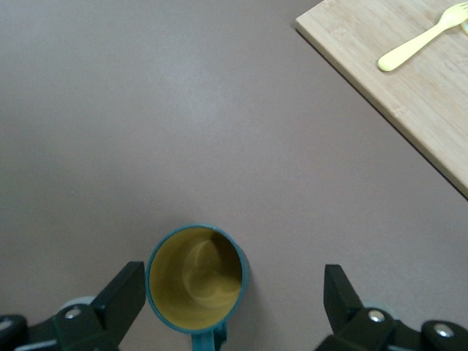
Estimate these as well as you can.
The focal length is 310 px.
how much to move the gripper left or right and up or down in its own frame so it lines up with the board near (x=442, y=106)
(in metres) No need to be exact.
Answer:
In the gripper frame, pointing the fingers straight at the board near (x=442, y=106) calls for a shift of 0.24 metres right and 0.12 metres up.
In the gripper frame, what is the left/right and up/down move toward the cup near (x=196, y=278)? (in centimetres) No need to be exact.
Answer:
The alignment correction needed for the cup near (x=196, y=278) in the tool frame is 5 centimetres left and 8 centimetres down.
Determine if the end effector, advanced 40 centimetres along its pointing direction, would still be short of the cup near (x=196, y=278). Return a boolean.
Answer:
false
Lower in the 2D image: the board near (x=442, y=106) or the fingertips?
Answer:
In the 2D image, the fingertips appear lower than the board near (x=442, y=106).
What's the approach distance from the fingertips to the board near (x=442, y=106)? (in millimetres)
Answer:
Moving straight along its axis, the tool tip reaches the level of the board near (x=442, y=106) after 211 millimetres.
